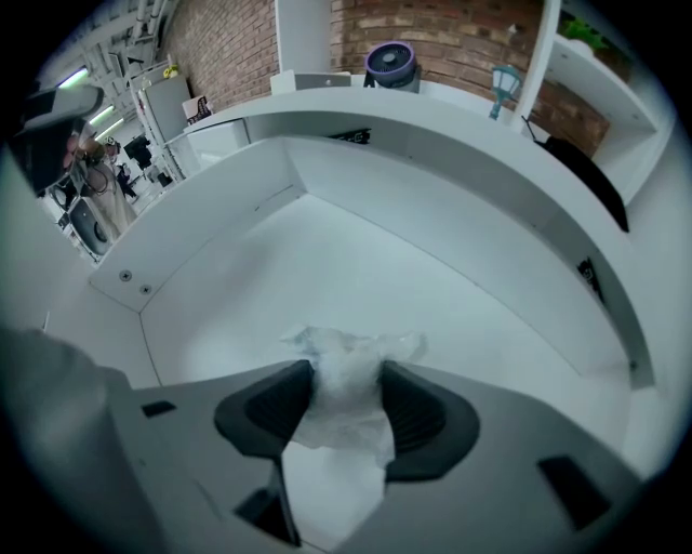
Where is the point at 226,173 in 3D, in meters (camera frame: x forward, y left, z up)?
(0.144, 0.139, 0.122)

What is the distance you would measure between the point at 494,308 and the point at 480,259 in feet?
0.182

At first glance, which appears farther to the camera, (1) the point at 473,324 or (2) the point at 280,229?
(2) the point at 280,229

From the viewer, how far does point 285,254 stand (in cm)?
16.3

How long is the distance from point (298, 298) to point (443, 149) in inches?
24.21

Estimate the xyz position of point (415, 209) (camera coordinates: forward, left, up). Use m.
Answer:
(0.136, -0.063, 0.064)

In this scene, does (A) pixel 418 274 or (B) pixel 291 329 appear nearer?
(B) pixel 291 329

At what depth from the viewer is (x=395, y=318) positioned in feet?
0.423

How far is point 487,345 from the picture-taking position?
0.370 feet

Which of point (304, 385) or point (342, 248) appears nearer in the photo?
point (304, 385)

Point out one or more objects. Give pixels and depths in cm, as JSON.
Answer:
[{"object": "open white drawer", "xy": [358, 261], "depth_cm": 15.8}]

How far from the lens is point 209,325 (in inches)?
4.88

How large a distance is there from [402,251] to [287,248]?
123mm

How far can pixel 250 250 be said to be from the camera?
0.549 feet

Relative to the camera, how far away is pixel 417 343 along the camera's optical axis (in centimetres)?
11.8

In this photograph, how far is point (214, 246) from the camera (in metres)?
0.172

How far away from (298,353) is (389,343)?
0.207 feet

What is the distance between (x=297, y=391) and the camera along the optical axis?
80 millimetres
